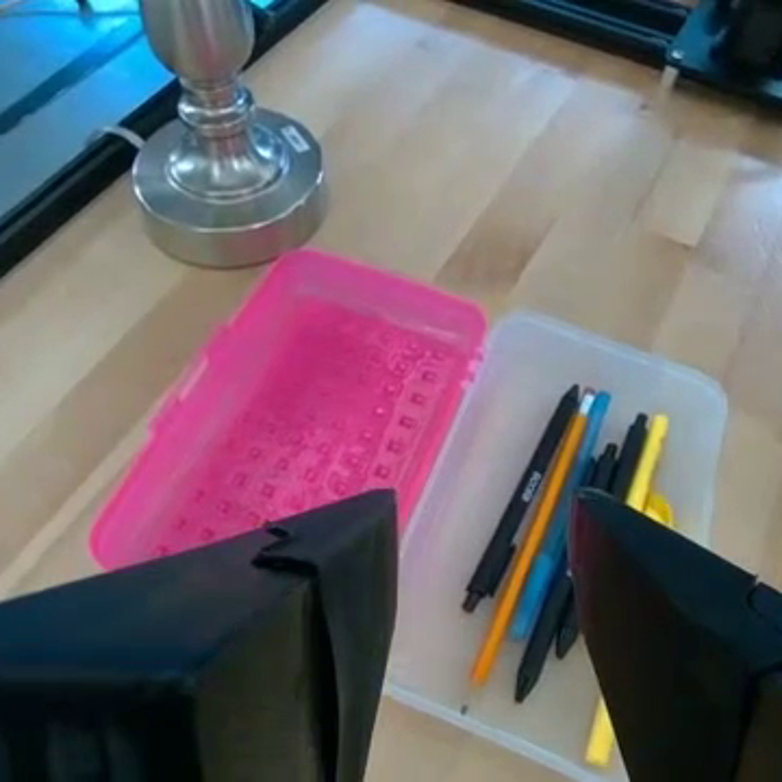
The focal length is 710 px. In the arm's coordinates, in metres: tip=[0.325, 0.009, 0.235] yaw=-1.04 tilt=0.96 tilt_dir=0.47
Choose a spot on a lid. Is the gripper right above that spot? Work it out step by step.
Lid: pixel (294, 424)
Spot straight below the gripper: (375, 758)
Offset right in the image ~ -0.049 m
Offset up in the image ~ 0.169 m
Image right, in the arm's axes = (cos(yaw), sin(yaw)) = (cos(-1.04), sin(-1.04)) = (0.506, -0.862)
Image up, in the arm's axes = (-sin(yaw), cos(yaw)) = (0.862, 0.506)
Move = offset right * image right + offset up * image up = -0.049 * (0.506, -0.862) + 0.169 * (0.862, 0.506) = (0.121, 0.128) m
Target = tip + move = (0.325, 0.009) + (0.121, 0.128) = (0.446, 0.137) m
Distance to move = sqrt(0.121**2 + 0.128**2) = 0.176 m
Lined up (within 0.02 m)? 0.176 >= 0.02, so no
